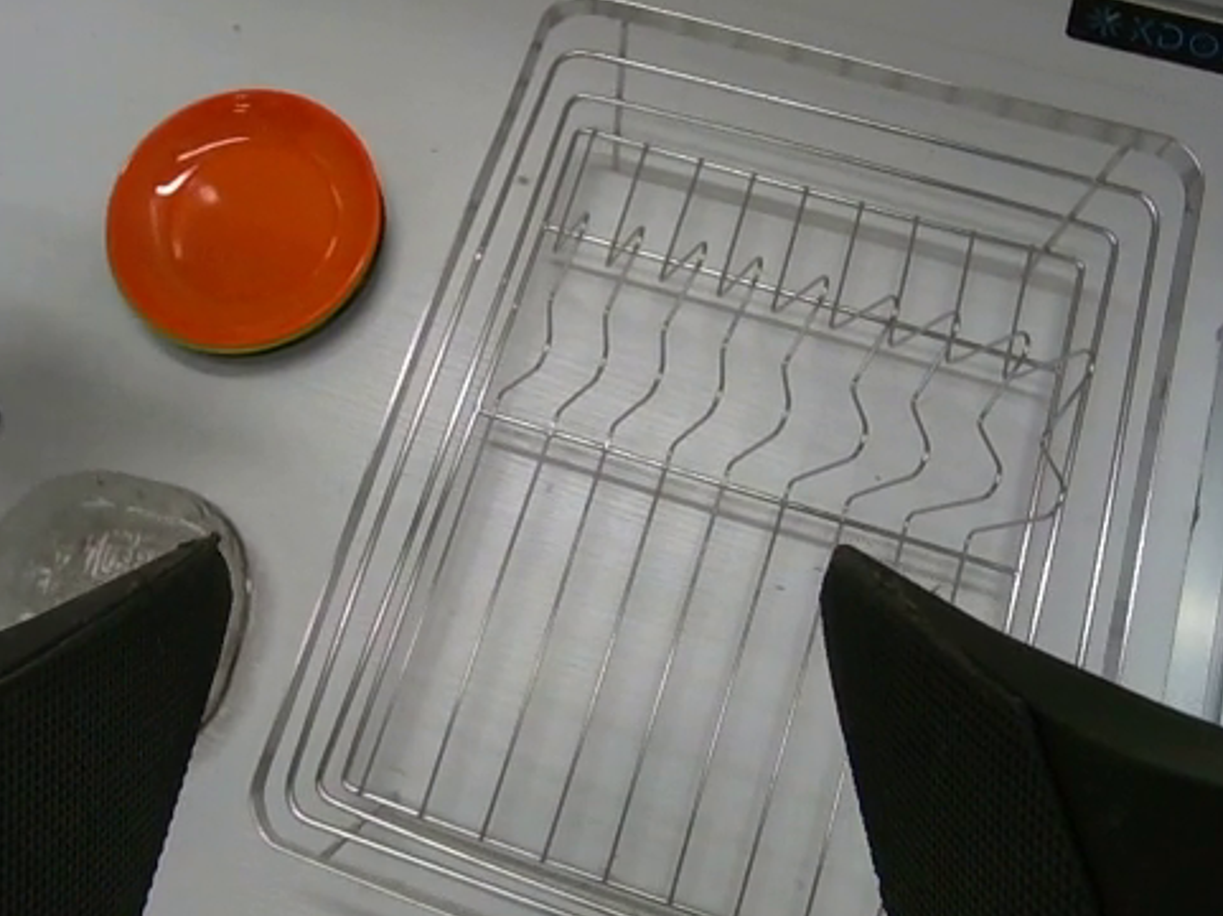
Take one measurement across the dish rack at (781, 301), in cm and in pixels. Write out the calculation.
Real size ≈ 39.1 cm
Opposite edges: (403, 379), (1122, 642)
Size in the image = √((1122 − 403)² + (642 − 379)²) = 766 px
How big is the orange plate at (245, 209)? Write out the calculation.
Real size ≈ 15.3 cm
Opposite edges: (118, 284), (371, 158)
Size in the image = √((371 − 118)² + (284 − 158)²) = 283 px
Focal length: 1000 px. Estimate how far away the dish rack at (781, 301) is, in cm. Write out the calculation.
Distance = focal length × real size ÷ size in the image = 1000 × 39.1 ÷ 766 = 51.0 cm
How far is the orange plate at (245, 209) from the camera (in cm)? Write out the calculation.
Distance = focal length × real size ÷ size in the image = 1000 × 15.3 ÷ 283 = 54.1 cm
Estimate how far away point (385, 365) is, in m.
0.544
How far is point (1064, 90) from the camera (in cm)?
56.8
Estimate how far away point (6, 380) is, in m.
0.552
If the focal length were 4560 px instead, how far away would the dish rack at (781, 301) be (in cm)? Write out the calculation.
Distance = focal length × real size ÷ size in the image = 4560 × 39.1 ÷ 766 = 232.8 cm
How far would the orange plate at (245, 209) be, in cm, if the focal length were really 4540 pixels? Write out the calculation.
Distance = focal length × real size ÷ size in the image = 4540 × 15.3 ÷ 283 = 245.4 cm
